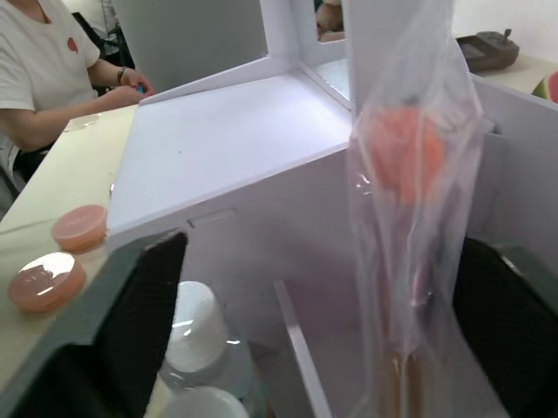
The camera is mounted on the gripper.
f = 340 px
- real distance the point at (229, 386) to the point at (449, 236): 8.5 centimeters
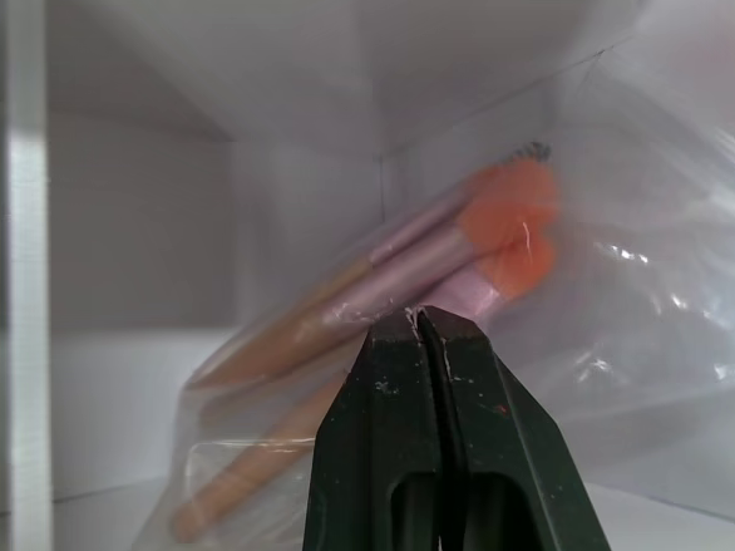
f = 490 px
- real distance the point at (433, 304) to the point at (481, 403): 4.7 centimeters
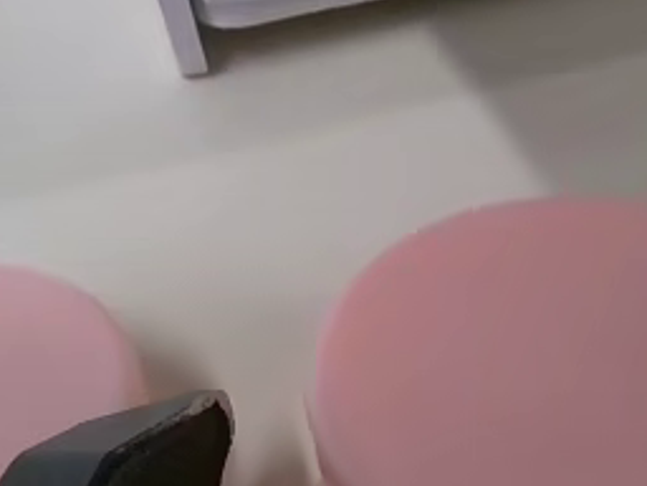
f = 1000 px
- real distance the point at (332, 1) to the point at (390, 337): 10.1 centimeters
